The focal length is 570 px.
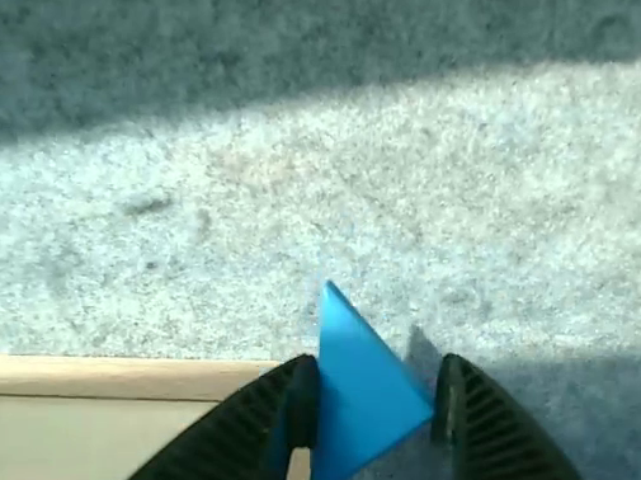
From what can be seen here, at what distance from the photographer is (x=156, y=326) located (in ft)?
0.565

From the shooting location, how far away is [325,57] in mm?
157

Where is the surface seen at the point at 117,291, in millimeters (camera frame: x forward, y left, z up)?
(173, 60, -15)

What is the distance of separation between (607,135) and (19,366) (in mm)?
180

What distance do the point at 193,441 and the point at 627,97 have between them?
0.434ft

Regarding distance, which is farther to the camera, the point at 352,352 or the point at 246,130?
the point at 246,130

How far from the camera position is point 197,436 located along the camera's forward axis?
0.097 m

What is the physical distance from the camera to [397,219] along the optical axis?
0.517 ft

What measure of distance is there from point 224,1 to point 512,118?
84mm

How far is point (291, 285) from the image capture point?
164 mm

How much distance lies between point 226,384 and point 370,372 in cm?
6.3

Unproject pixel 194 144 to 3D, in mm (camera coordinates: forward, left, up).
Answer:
(165, 35, 27)

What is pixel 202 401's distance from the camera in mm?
169

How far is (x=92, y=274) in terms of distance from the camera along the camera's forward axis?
0.569ft

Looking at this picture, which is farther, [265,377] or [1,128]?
[1,128]

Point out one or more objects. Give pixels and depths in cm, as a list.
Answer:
- light blue triangle [363, 386]: 11.9 cm

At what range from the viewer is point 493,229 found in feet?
0.505

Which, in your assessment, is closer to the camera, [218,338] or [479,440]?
[479,440]
